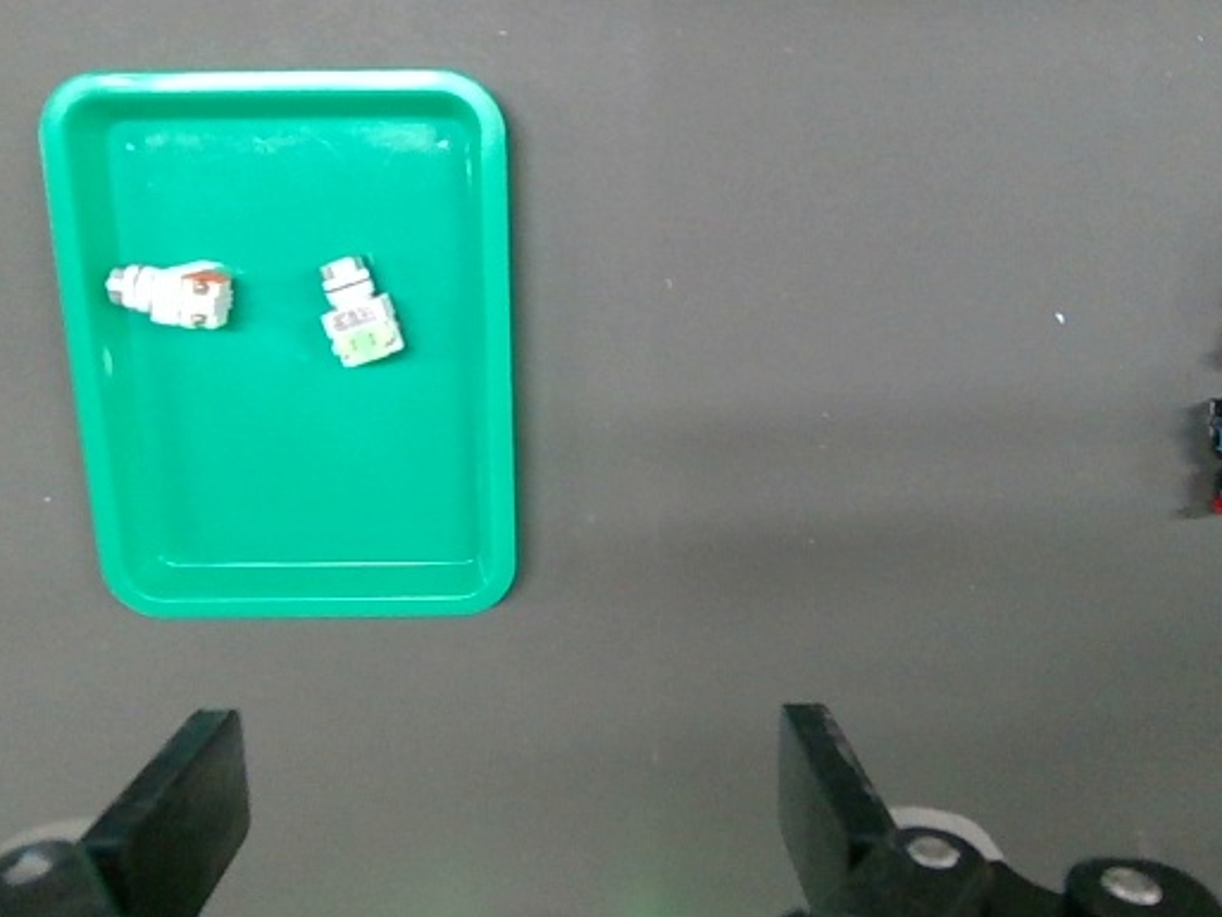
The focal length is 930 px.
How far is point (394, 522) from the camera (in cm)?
60.9
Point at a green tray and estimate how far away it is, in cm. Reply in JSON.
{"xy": [267, 479], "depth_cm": 60.2}
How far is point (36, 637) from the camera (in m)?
0.63
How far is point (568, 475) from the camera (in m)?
0.60
